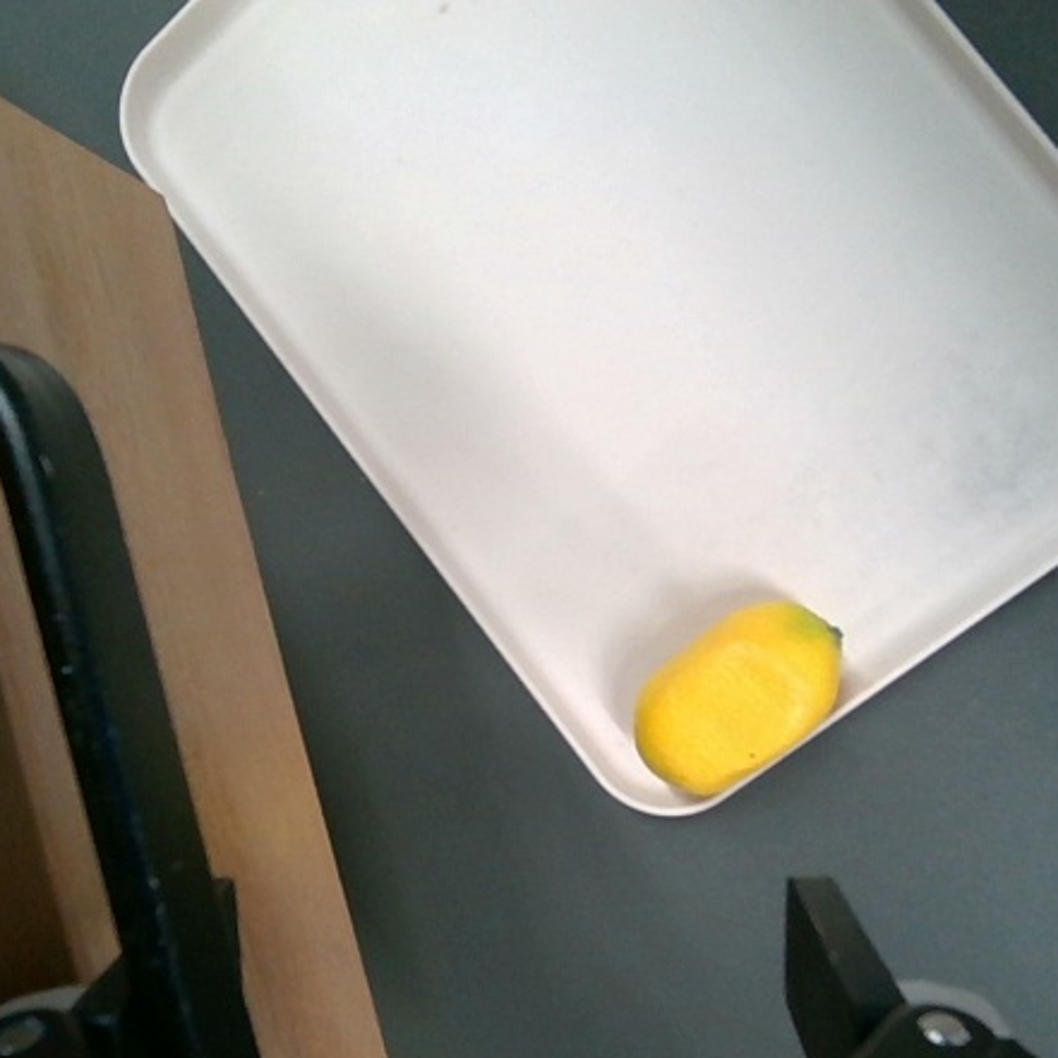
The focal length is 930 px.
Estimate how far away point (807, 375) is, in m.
0.35
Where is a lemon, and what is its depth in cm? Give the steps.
Location: (747, 694)
Opposite edges: (650, 769), (828, 626)
Size in the image = sqrt((828 - 650)^2 + (769 - 626)^2) = 228 px
True size: about 8.2 cm
Depth = focal length * true size / size in the image = 930 * 8.2 / 228 = 33.4 cm
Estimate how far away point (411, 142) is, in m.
0.37
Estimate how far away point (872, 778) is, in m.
0.36
